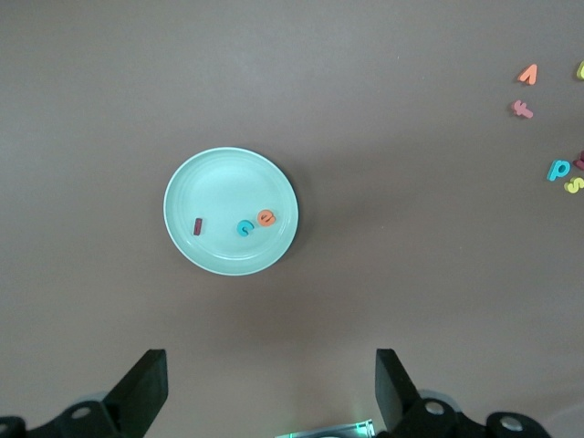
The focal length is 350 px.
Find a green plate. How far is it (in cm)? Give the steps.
Position in the image: (222, 186)
Edge pixels: (163, 211), (297, 211)
Apparent span = 297 - 163 = 134 px
Real span: about 19.6 cm
Depth = focal length * real span / apparent span = 350 * 19.6 / 134 = 51.2 cm
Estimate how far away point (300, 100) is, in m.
0.494
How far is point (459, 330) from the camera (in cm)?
61.7
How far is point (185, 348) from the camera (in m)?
0.620
